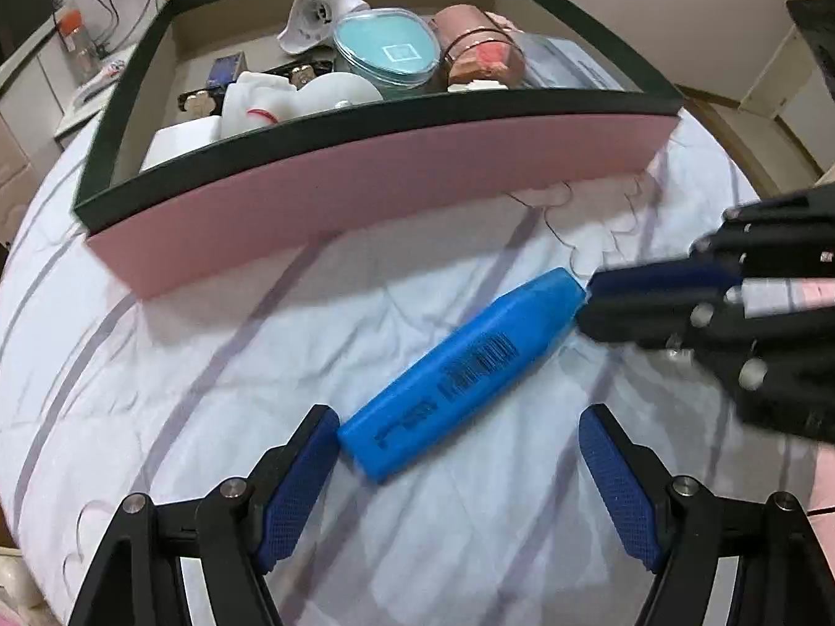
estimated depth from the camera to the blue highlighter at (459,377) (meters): 0.116
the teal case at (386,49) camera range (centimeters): 15.4
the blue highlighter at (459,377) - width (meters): 0.025
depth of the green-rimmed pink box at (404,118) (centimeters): 11.0
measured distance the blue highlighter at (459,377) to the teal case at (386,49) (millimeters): 158
